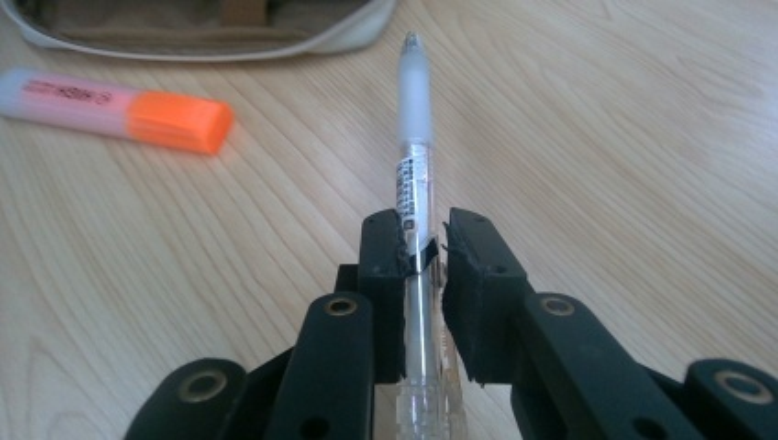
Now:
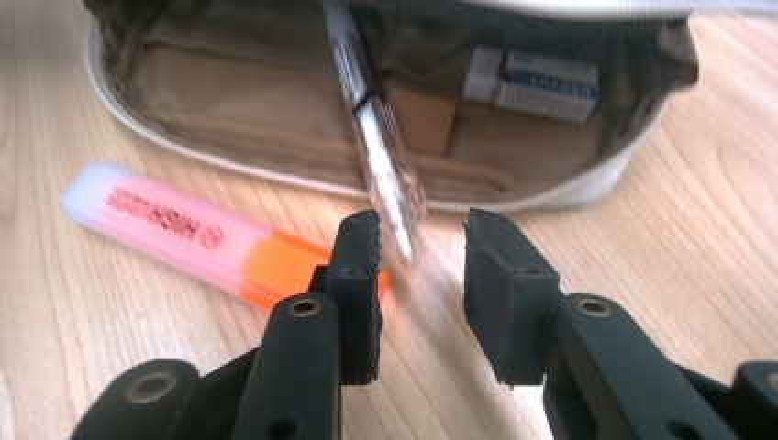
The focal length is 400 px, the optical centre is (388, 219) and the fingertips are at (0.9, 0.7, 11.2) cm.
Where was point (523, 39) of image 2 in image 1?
out of view
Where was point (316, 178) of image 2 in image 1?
[179, 54]
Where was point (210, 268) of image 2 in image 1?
[103, 117]
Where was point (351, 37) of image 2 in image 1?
out of view
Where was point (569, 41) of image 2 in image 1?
out of view
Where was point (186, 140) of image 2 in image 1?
[84, 42]
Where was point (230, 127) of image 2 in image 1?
[117, 33]
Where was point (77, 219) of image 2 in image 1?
[2, 106]
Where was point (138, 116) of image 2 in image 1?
[47, 33]
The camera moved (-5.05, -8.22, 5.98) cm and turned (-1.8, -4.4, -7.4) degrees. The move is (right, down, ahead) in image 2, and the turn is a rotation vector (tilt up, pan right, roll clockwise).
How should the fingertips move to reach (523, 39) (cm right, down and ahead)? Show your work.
Match in image 1: out of view, so can't triangulate
Depth ≈ 13.8 cm
Right of the camera = (x - centre x) × depth / focal length = (523 - 388) × 13.8 / 400 = 4.7 cm
Down from the camera = (y - centre y) × depth / focal length = (39 - 219) × 13.8 / 400 = -6.2 cm
Offset = (right, down, depth) - fingertips = (4.7, -6.2, 13.8) - (0.9, 0.7, 11.2) = (3.8, -6.9, 2.6) cm
Would the fingertips close on that exact spot? no
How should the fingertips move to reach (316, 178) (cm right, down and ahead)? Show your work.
Match in image 1: (179, 54)
Lens distortion: small
Without the rotation = (179, 54) rotated by (1.8, 4.4, 7.4) degrees = (237, 22)
Shift in y = 22 - 178 = -156 px
Pixels from centre = 22 - 219 = -197 px
Depth = (focal length × move down - pixels from centre × move ahead) / shift = (400 × (-8.22) - (-197) × 5.98) / (-156) = (-3288 - (-1178.06)) / (-156) = -2109.94 / (-156) = 13.5 cm
Right of the camera = (x - centre x) × depth / focal length = (316 - 388) × 13.5 / 400 = -2.4 cm
Down from the camera = (y - centre y) × depth / focal length = (178 - 219) × 13.5 / 400 = -1.4 cm
Offset = (right, down, depth) - fingertips = (-2.4, -1.4, 13.5) - (0.9, 0.7, 11.2) = (-3.3, -2.1, 2.3) cm
Would the fingertips close on that exact spot? no
